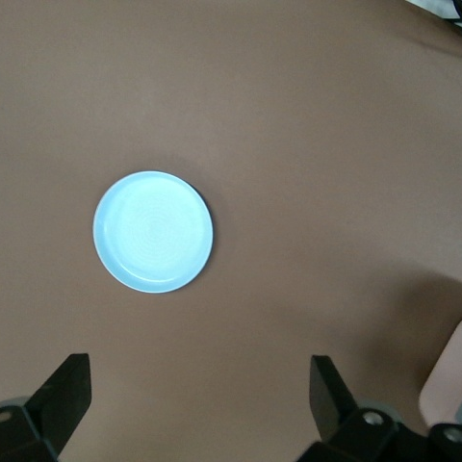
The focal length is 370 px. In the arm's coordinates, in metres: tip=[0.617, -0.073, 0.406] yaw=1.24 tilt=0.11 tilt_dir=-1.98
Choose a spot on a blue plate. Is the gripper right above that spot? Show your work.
Blue plate: pixel (154, 232)
Going straight down, the gripper lands at: (245, 254)
Gap right in the picture ≈ -0.140 m
Gap up in the picture ≈ 0.035 m
Picture right, in the arm's axes = (cos(yaw), sin(yaw)) = (cos(1.24), sin(1.24)) = (0.325, 0.946)
Picture up, in the arm's axes = (-sin(yaw), cos(yaw)) = (-0.946, 0.325)
Move = gap right × picture right + gap up × picture up = -0.140 × (0.325, 0.946) + 0.035 × (-0.946, 0.325) = (-0.079, -0.121) m
Target = tip + move = (0.617, -0.073) + (-0.079, -0.121) = (0.538, -0.194) m
Length of the move = √((-0.079)² + (-0.121)²) = 0.145 m
Lined up (within 0.02 m)? 0.145 ≥ 0.02, so no
